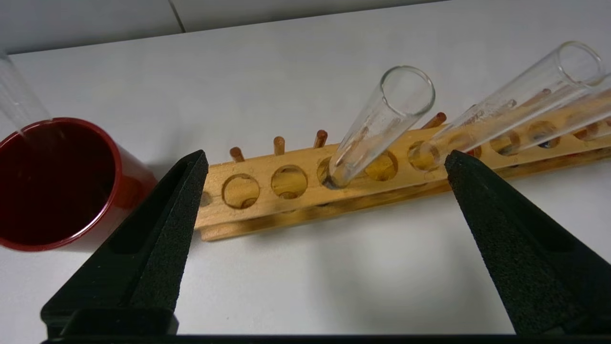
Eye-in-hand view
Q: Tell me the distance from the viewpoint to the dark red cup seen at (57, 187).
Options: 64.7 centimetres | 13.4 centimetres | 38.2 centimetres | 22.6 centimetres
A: 22.6 centimetres
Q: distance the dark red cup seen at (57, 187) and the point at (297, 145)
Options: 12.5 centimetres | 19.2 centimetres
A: 19.2 centimetres
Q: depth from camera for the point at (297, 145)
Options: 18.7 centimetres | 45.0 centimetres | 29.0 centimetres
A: 29.0 centimetres
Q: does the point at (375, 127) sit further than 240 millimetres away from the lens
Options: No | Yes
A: No
